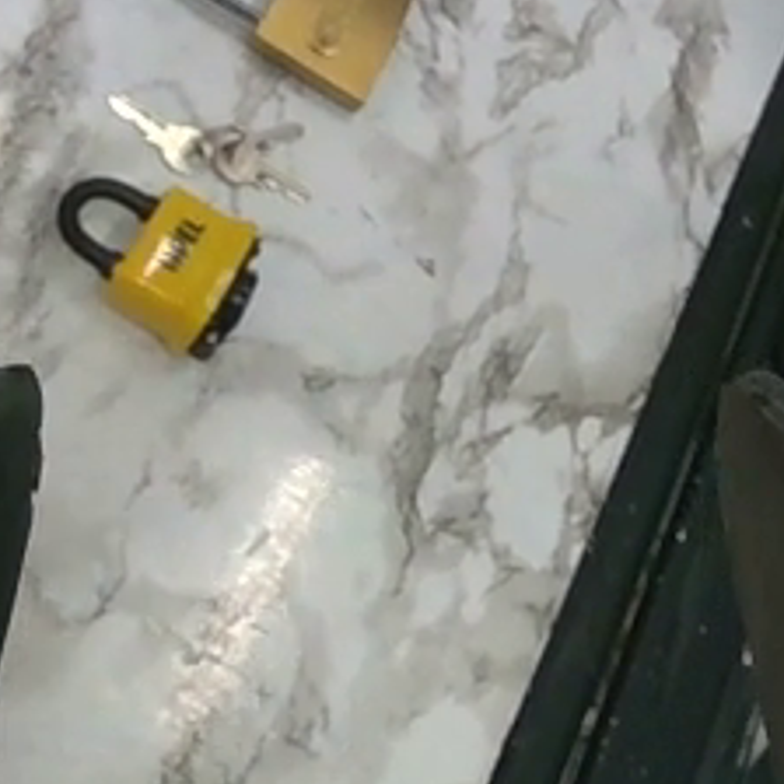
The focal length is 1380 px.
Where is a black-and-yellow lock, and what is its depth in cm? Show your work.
Location: (180, 285)
Edge pixels: (124, 312), (184, 193)
Size in the image = sqrt((184 - 124)**2 + (312 - 193)**2) = 133 px
Physical size ~ 4.5 cm
Depth = focal length * physical size / size in the image = 1380 * 4.5 / 133 = 46.7 cm
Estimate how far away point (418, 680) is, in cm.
47.2
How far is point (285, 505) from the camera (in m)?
0.471
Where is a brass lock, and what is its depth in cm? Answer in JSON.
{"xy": [327, 26], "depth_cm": 53.4}
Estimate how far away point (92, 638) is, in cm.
42.4
